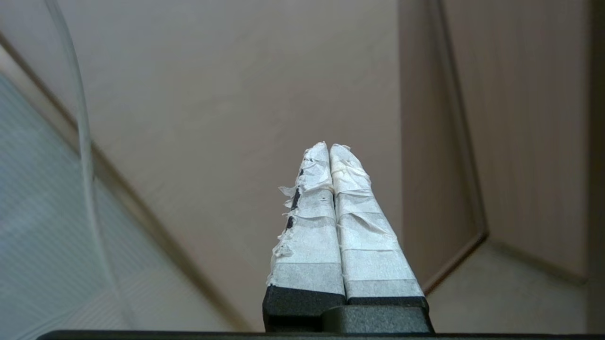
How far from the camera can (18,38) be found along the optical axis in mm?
385

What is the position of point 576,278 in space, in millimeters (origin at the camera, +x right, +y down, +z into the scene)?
(678, 265, 752)

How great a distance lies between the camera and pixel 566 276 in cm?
76.6

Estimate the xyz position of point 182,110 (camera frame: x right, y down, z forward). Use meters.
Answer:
(-0.189, -0.097, 0.480)

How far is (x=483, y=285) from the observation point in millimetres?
832

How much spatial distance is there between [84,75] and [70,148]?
0.361 feet

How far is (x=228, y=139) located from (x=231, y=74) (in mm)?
105

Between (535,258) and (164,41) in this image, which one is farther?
(535,258)

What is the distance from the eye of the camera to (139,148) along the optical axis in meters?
0.471

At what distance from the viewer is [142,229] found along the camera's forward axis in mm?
511

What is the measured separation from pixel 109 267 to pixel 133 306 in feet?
0.290

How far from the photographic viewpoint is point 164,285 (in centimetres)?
54.8

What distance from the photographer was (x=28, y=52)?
39.3cm

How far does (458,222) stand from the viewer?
2.817 ft

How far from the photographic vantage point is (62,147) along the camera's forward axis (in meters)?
0.440

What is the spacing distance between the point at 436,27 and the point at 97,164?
678 mm

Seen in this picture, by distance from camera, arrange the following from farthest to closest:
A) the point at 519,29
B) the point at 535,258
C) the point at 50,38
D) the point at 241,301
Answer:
the point at 535,258
the point at 241,301
the point at 519,29
the point at 50,38

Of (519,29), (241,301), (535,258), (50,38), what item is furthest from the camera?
(535,258)

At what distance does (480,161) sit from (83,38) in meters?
0.813

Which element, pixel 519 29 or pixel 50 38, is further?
pixel 519 29

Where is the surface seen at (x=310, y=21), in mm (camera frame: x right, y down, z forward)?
(14, -260, 528)

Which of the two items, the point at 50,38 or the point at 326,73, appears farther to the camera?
the point at 326,73

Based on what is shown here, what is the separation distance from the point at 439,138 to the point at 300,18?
17.01 inches
